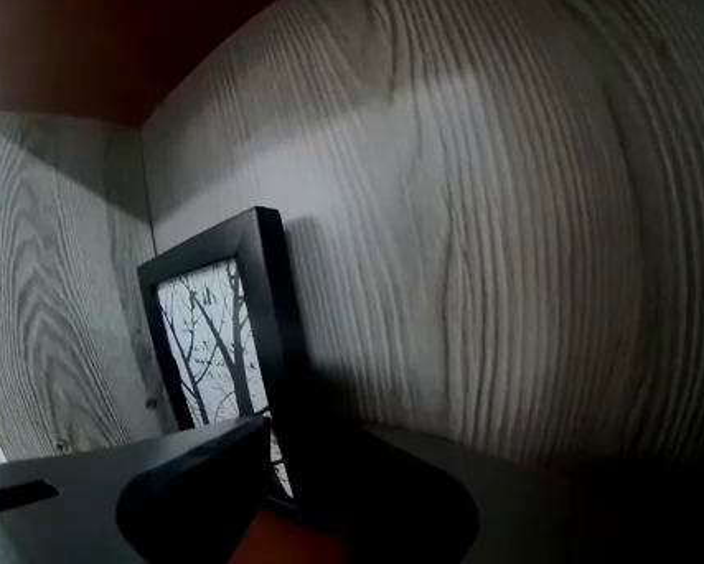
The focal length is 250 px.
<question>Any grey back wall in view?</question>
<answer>yes</answer>
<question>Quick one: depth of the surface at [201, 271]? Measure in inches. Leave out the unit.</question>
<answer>4.1</answer>
